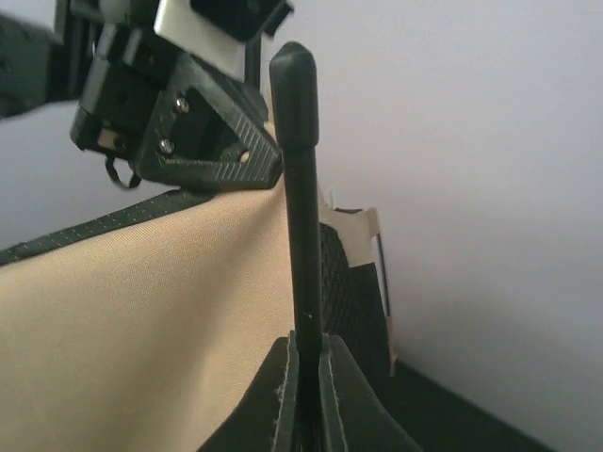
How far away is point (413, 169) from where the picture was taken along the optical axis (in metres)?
0.664

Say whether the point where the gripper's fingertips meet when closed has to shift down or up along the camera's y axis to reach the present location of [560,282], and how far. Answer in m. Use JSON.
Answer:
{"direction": "down", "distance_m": 0.047}

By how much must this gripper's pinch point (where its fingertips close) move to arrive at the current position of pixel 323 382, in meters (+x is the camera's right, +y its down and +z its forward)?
(0.002, -0.003, -0.025)

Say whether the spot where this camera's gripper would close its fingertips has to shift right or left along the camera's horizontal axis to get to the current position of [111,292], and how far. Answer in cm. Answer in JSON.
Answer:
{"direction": "left", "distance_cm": 8.5}

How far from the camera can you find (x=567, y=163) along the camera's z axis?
49.9 centimetres

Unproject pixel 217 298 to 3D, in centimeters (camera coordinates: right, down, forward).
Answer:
(-3.6, 3.2, 16.7)

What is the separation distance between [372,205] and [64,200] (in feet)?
1.984

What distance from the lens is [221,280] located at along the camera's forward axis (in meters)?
0.165

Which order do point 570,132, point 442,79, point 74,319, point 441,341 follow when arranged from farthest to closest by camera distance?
point 441,341 → point 442,79 → point 570,132 → point 74,319

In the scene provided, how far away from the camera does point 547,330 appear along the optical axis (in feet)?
1.829

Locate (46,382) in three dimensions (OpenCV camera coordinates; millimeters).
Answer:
(-114, 71, 165)

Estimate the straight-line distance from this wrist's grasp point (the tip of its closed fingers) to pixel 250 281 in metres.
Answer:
0.070

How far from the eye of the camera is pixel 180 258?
0.530 feet

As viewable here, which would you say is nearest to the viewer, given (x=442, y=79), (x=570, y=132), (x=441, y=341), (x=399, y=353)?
(x=570, y=132)

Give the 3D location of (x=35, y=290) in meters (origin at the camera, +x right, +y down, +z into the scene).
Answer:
(-0.116, 0.028, 0.161)

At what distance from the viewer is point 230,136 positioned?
177 mm

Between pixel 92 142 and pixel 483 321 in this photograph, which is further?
pixel 483 321

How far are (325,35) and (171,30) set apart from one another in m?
0.644

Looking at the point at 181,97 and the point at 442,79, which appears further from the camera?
the point at 442,79

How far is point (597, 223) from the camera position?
0.489m

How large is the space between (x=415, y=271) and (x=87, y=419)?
2.038 ft

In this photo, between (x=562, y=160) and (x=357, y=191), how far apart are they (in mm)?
355

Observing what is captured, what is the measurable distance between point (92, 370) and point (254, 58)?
0.874 meters

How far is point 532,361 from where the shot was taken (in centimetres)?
58.2

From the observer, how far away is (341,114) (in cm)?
75.4

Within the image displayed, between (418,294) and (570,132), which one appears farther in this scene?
(418,294)

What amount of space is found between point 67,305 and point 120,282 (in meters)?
0.026
